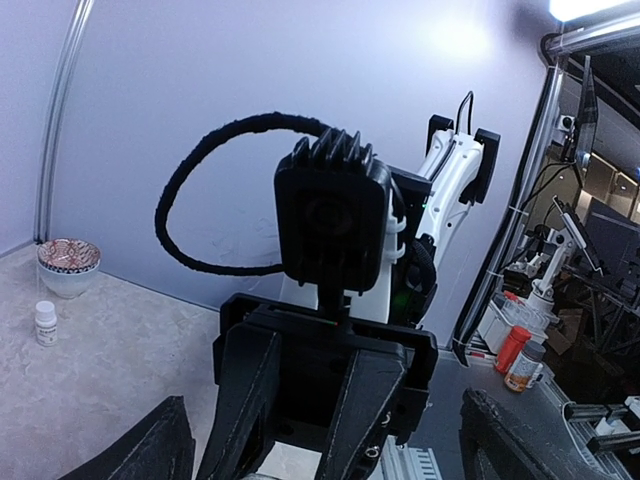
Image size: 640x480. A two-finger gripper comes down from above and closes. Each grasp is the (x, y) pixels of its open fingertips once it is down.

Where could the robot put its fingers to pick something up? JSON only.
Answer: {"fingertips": [[28, 326], [63, 324]]}

